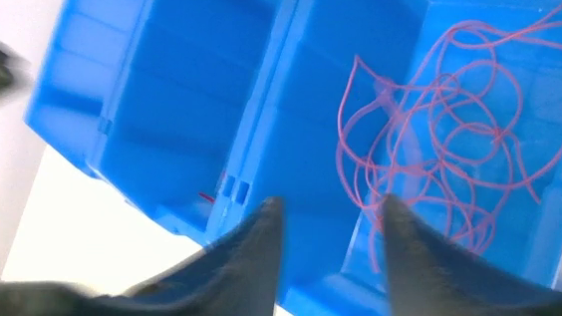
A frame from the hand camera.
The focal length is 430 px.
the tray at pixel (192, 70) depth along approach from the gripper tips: 0.19m
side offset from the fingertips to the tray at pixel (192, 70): 0.11m left
